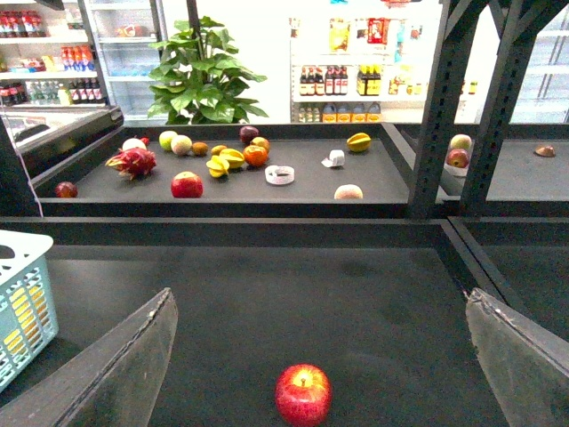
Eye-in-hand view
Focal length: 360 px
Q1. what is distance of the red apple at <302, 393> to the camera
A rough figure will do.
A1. That's 46 cm.

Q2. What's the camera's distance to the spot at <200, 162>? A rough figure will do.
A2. It's 132 cm away.

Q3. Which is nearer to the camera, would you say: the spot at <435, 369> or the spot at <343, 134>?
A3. It's the spot at <435, 369>.

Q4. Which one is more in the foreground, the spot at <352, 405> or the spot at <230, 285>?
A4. The nearer one is the spot at <352, 405>.

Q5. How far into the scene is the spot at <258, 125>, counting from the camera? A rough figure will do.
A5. The camera is 153 cm from the spot at <258, 125>.

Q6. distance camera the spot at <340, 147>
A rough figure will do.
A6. Approximately 143 cm.

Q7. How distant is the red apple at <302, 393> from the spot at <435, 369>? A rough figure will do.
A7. About 24 cm, straight-line.

